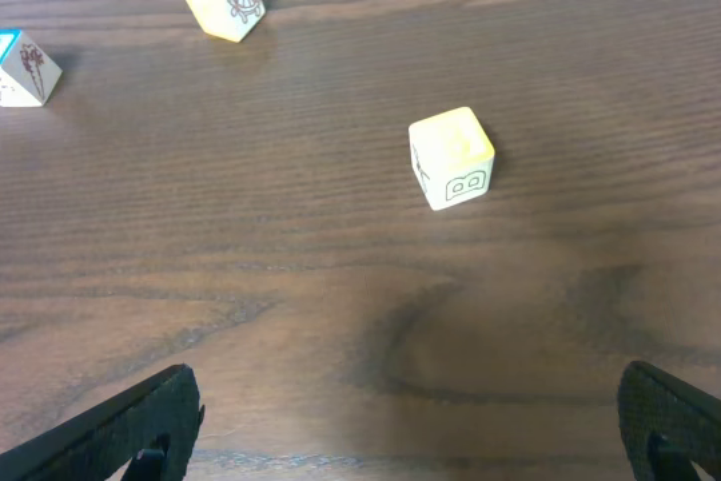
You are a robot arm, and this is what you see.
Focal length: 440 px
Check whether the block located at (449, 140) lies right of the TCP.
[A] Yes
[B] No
A
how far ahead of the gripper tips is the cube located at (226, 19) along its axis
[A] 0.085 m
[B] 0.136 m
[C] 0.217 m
C
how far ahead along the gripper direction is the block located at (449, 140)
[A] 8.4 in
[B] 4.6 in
B
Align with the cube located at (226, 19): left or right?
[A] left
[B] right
A
